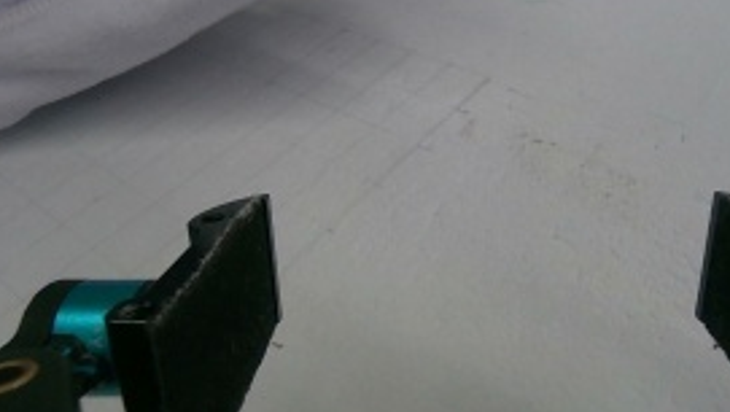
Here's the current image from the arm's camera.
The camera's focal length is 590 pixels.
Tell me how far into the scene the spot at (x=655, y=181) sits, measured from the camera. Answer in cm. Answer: Close to 18.0 cm.
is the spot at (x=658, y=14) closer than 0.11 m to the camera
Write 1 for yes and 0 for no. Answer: 0
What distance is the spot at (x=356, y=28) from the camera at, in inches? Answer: 10.5 in, roughly.
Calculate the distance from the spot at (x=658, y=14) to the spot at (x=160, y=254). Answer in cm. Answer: Approximately 22.2 cm.
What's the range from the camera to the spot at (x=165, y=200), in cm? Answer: Maybe 20.3 cm.
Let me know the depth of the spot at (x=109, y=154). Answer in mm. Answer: Around 225 mm.
